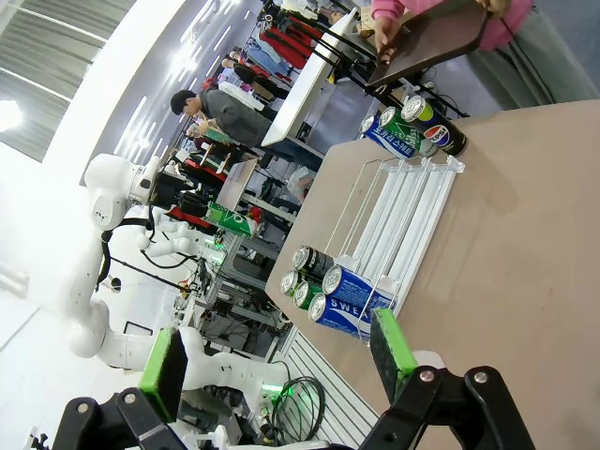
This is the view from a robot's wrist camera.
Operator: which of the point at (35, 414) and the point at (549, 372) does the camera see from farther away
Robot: the point at (35, 414)
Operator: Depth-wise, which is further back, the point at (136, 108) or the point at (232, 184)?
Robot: the point at (136, 108)
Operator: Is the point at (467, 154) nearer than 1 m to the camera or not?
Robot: yes
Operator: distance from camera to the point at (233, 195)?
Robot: 2.65 m
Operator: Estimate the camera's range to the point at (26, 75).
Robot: 3.36 m
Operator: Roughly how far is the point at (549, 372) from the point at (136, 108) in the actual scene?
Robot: 5.46 m
